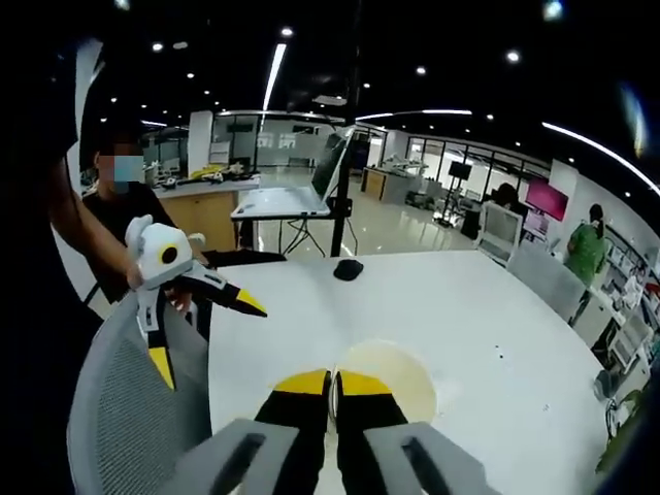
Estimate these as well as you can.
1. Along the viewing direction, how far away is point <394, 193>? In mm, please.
Around 4824 mm
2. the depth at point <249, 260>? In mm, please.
Around 900 mm
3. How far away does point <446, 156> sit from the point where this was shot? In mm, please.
Around 4699 mm
